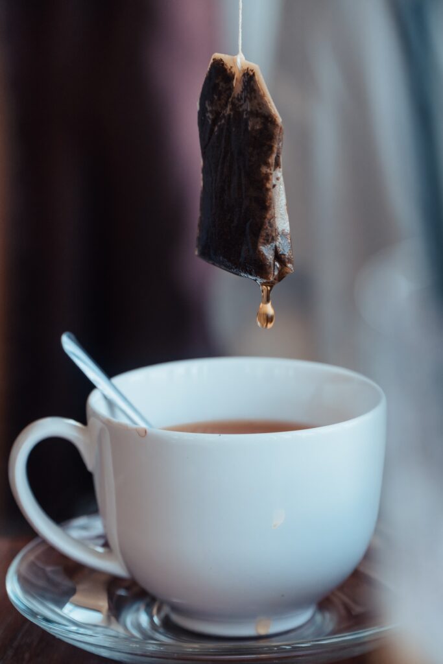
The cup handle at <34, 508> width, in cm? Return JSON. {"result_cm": 2.6}
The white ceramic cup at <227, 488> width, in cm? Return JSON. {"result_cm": 7.9}
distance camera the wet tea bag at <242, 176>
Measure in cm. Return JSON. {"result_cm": 30.2}
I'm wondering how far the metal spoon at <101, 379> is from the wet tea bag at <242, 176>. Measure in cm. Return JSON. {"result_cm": 9.3}
